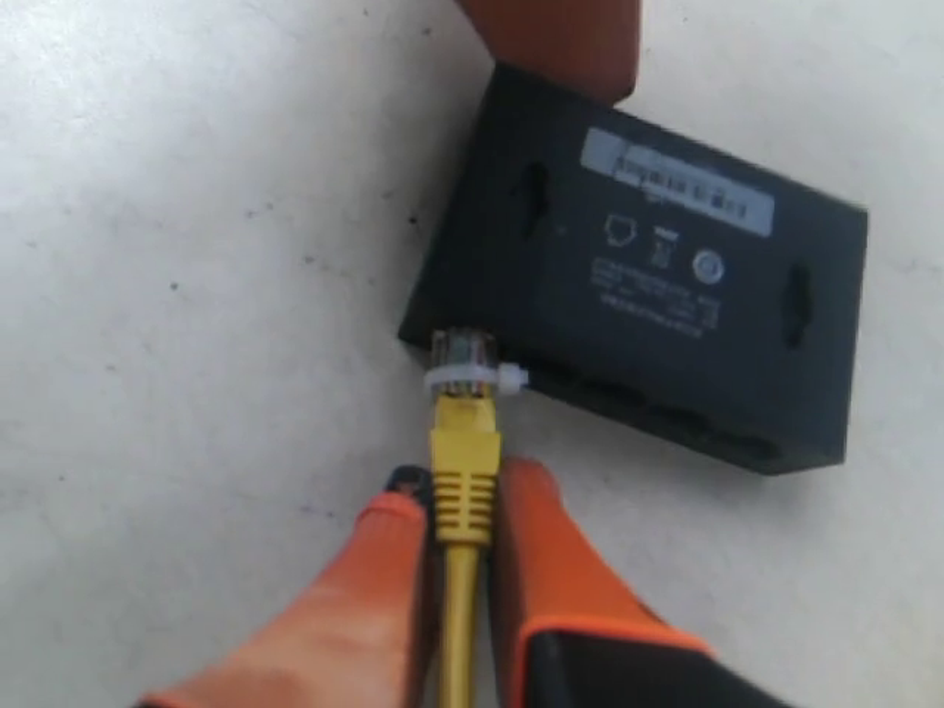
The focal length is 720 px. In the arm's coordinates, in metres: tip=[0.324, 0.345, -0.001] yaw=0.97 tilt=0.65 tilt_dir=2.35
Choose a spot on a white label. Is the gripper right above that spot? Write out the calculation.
White label: at (667, 177)
Where the gripper would land: (466, 516)
Offset right in the image ≈ 0.035 m
Offset up in the image ≈ 0.062 m
Image right, in the arm's axes = (cos(yaw), sin(yaw)) = (cos(0.97), sin(0.97)) = (0.565, 0.825)
Image up, in the arm's axes = (-sin(yaw), cos(yaw)) = (-0.825, 0.565)
Move = offset right × image right + offset up × image up = 0.035 × (0.565, 0.825) + 0.062 × (-0.825, 0.565) = (-0.031, 0.064) m
New position = tip + move = (0.324, 0.345) + (-0.031, 0.064) = (0.293, 0.409) m
Length of the move = √((-0.031)² + 0.064²) = 0.071 m
Lined up (within 0.02 m)? 0.071 ≥ 0.02, so no
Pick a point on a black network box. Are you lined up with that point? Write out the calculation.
Black network box: at (673, 286)
Where the gripper would land: (466, 516)
Offset right in the image ≈ 0.035 m
Offset up in the image ≈ 0.040 m
Image right, in the arm's axes = (cos(yaw), sin(yaw)) = (cos(0.97), sin(0.97)) = (0.565, 0.825)
Image up, in the arm's axes = (-sin(yaw), cos(yaw)) = (-0.825, 0.565)
Move = offset right × image right + offset up × image up = 0.035 × (0.565, 0.825) + 0.040 × (-0.825, 0.565) = (-0.013, 0.051) m
New position = tip + move = (0.324, 0.345) + (-0.013, 0.051) = (0.311, 0.396) m
Length of the move = √((-0.013)² + 0.051²) = 0.053 m
Lined up (within 0.02 m)? 0.053 ≥ 0.02, so no
